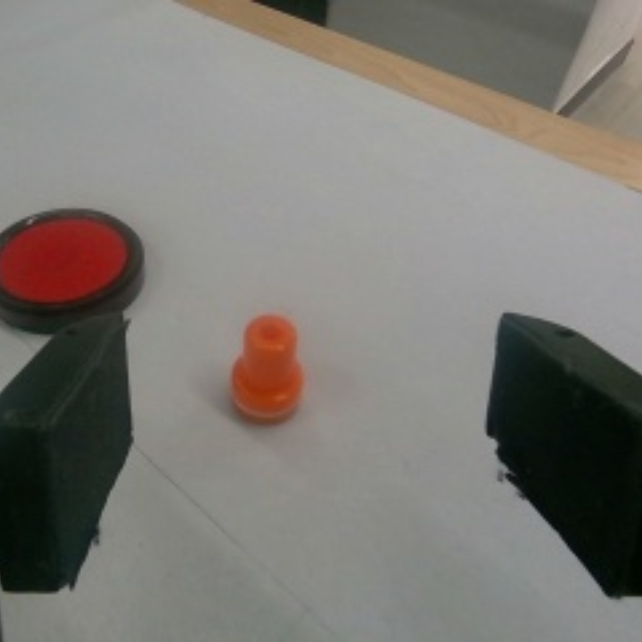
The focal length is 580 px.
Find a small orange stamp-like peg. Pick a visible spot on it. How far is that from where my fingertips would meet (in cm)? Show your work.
Where the fingertips would meet: pixel (304, 354), depth ≈ 11.2 cm
Small orange stamp-like peg: pixel (268, 370), depth ≈ 19.5 cm
Ahead = object depth - fingertip depth = 19.5 - 11.2 = 8.3 cm
Right of the fingertips ≈ -0.5 cm
Down from the fingertips ≈ 1.0 cm
Total distance = √(ahead² + right² + down²) = √(8.3² + (-0.5)² + 1.0²) = 8.4 cm
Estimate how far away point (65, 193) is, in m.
0.303
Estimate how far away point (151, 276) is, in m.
0.263
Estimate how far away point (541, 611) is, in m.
0.170
